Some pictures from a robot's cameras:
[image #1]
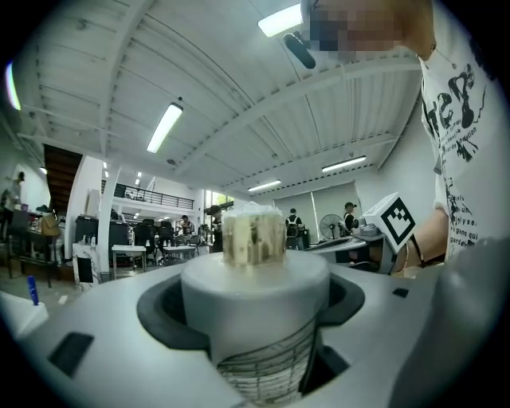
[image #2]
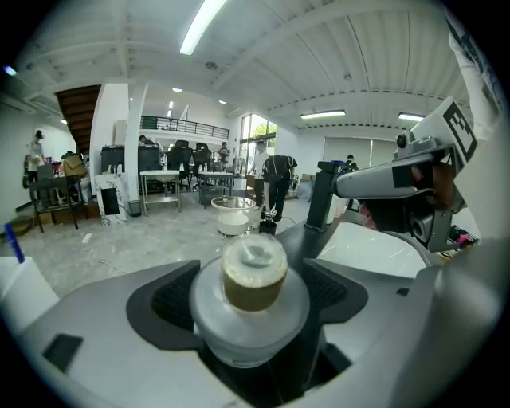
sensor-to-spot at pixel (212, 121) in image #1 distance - 185 cm.
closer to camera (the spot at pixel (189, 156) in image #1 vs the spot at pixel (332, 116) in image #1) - The spot at pixel (332, 116) in image #1.
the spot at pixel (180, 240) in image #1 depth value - 348 cm.
